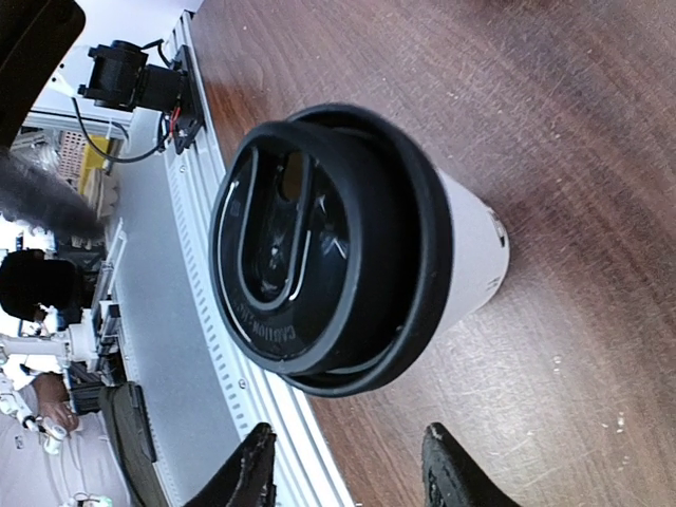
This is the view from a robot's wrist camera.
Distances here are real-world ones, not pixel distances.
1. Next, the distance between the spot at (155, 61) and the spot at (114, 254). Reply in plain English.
About 41.2 cm, straight-line.
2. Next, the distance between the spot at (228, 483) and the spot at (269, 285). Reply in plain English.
About 5.3 cm, straight-line.
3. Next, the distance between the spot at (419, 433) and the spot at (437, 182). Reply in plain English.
About 17.9 cm, straight-line.
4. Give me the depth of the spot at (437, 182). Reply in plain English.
I'd say 8.0 cm.
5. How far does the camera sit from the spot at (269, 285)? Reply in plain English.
That's 9.6 cm.
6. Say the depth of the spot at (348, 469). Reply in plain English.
I'd say 23.9 cm.
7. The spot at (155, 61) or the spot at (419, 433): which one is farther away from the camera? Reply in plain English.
I'd go with the spot at (155, 61).
